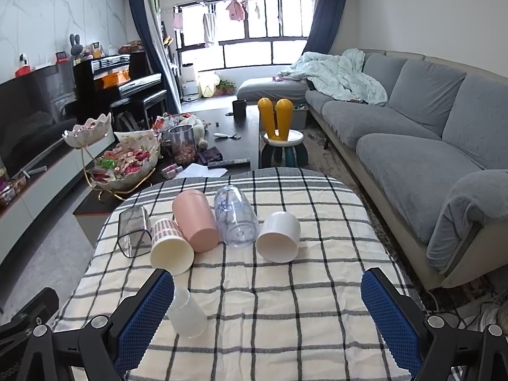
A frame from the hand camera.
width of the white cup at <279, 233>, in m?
~0.062 m

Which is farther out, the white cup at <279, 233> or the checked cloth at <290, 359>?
the white cup

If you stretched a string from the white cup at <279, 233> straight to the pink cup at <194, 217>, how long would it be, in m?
~0.151 m

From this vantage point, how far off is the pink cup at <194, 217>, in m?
~0.403 m

